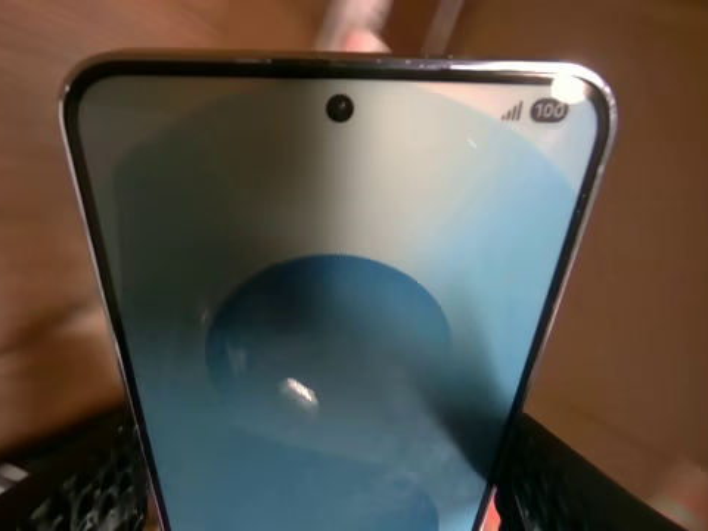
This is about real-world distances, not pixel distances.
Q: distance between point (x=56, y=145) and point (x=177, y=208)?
Around 29.9 centimeters, point to point.
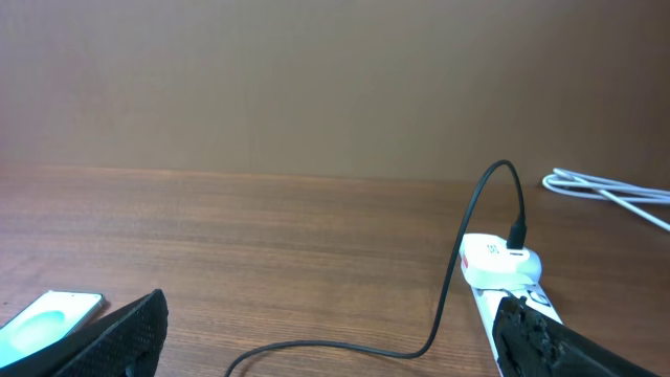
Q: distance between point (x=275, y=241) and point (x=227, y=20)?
Around 36.5 centimeters, point to point.
